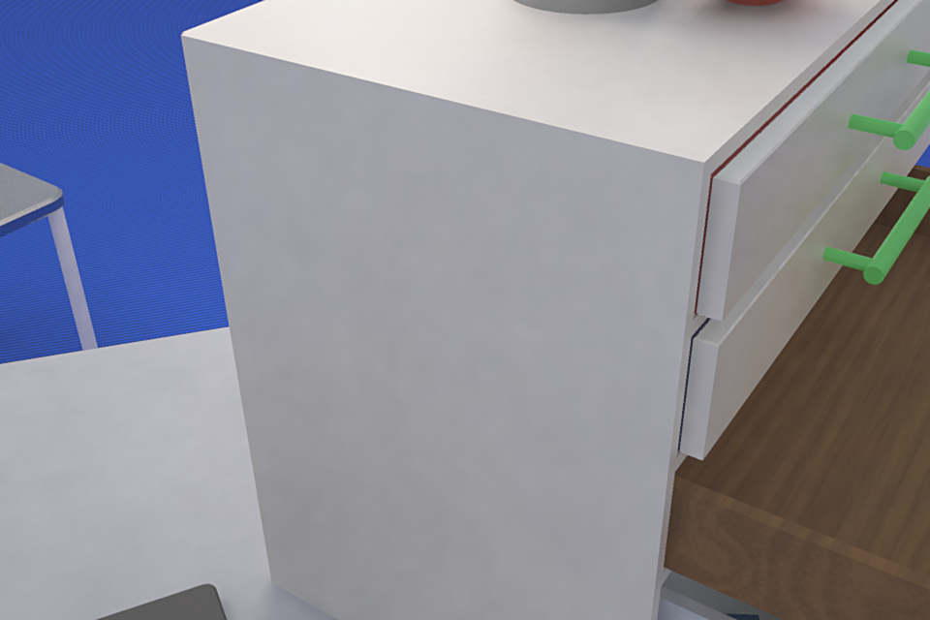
- Which one is less deep in the scene, the spot at pixel x=276, y=481 or the spot at pixel x=188, y=126?
[A] the spot at pixel x=188, y=126
[B] the spot at pixel x=276, y=481
- [B]
- the depth at the spot at pixel x=322, y=503?
[A] 265 mm
[B] 698 mm
[C] 430 mm
- [B]
- Need the camera-distance difference: the spot at pixel x=348, y=576 minus the spot at pixel x=606, y=93.
[A] 63 mm
[B] 122 mm
[C] 460 mm
[D] 237 mm
- [D]
- how much deeper in the frame is the spot at pixel x=255, y=471 than the spot at pixel x=693, y=471
[A] 101 mm
[B] 165 mm
[C] 61 mm
- [A]
